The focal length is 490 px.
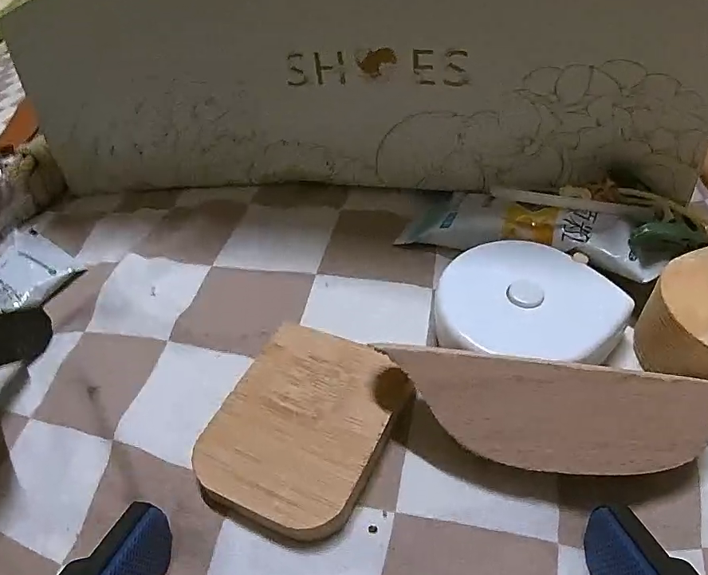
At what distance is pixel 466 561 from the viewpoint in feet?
0.295

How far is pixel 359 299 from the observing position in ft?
0.514

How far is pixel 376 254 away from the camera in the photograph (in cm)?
17.2

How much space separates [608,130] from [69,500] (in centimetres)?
20.1

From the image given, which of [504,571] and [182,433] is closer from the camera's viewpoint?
[504,571]

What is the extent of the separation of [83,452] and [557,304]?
140mm

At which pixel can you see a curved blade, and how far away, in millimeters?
(562, 414), 98 millimeters

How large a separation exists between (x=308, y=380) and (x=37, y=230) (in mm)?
191

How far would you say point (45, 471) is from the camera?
0.374ft

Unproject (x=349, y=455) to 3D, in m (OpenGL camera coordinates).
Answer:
(-0.001, -0.038, -0.107)

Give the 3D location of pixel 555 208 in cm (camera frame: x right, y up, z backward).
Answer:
(6.6, 2.8, -15.2)

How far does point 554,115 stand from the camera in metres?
0.151

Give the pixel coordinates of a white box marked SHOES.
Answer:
(375, 64)

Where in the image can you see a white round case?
(527,311)

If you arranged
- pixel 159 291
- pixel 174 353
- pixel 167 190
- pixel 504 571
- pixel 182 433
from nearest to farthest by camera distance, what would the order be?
pixel 504 571 → pixel 182 433 → pixel 174 353 → pixel 159 291 → pixel 167 190

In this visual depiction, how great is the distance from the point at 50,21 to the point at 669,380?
0.863ft

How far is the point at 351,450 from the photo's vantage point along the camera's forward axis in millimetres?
108

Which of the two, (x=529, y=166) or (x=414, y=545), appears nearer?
(x=414, y=545)

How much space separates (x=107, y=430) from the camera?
0.405ft

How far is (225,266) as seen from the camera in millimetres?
174
